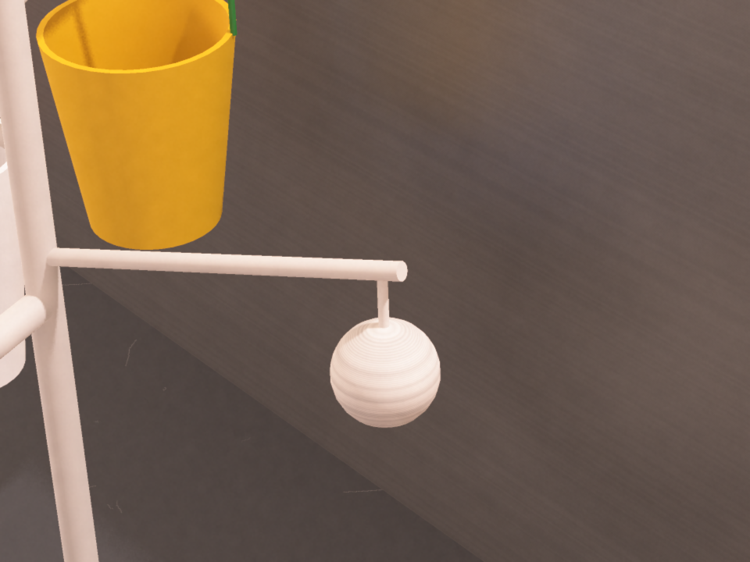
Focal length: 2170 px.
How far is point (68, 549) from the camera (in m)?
0.920
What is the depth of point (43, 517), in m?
1.105
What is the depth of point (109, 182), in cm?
94.6
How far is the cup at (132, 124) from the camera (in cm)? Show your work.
True size ≈ 7.2 cm
Edge pixels: (62, 124), (228, 124)
Apparent size = 228 - 62 = 166 px
Distance = focal length · true size / apparent size = 2170 · 7.2 / 166 = 94.1 cm
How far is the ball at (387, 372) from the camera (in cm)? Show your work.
True size ≈ 3.9 cm
Edge pixels: (330, 372), (439, 372)
Apparent size = 439 - 330 = 109 px
Distance = focal length · true size / apparent size = 2170 · 3.9 / 109 = 77.6 cm
